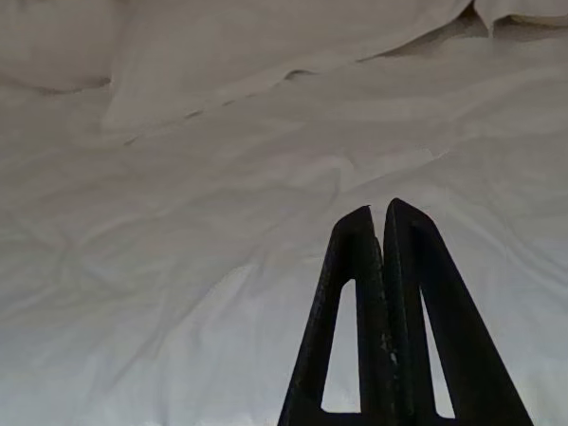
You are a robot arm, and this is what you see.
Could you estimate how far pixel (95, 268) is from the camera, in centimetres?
63.1 cm.
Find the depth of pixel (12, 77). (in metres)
1.269 m.
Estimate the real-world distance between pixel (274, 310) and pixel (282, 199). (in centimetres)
18.7 cm.
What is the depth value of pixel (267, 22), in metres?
0.986 m.
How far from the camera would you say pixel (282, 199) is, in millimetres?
650 mm.
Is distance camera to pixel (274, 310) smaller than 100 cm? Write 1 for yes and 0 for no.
1
